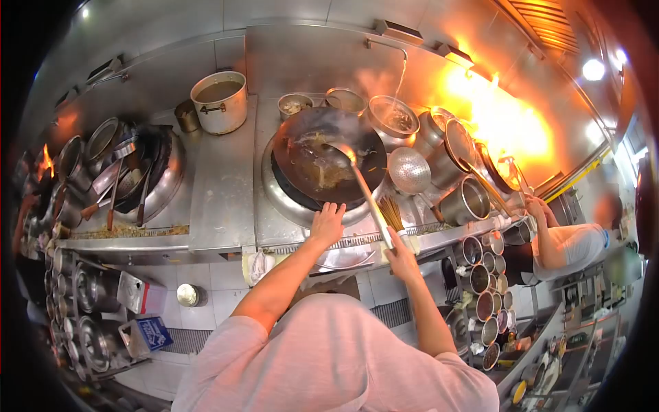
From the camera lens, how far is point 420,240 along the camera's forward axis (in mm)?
927

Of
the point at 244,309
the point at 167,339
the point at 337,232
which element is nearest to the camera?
the point at 244,309

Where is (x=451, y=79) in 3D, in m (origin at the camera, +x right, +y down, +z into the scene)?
(0.948, -1.010, 1.262)

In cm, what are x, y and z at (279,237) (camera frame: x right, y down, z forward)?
(-21.6, 12.7, 83.8)

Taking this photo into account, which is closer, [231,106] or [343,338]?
[343,338]

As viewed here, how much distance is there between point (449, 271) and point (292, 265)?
183.3cm

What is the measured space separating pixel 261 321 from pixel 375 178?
2.184ft

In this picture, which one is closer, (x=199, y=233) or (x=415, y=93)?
(x=199, y=233)

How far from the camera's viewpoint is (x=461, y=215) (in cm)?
89.3

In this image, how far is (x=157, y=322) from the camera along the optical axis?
1.014m

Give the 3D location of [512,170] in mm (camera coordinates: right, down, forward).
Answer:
(1279, -256, 1069)

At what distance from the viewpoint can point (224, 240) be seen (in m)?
0.714

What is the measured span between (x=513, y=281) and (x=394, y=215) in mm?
965

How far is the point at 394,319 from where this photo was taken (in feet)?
5.028

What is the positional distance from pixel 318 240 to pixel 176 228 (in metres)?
0.700

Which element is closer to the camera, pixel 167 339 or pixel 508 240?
pixel 167 339

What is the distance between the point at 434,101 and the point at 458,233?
117.5cm

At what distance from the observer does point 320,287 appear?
158.2 cm

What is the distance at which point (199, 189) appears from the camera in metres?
0.771

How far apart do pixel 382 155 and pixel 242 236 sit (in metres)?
0.641

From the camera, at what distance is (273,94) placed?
1.100 m

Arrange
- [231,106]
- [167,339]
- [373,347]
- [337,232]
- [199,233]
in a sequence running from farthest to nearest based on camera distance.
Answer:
[167,339]
[231,106]
[199,233]
[337,232]
[373,347]

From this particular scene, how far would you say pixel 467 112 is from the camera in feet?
4.429
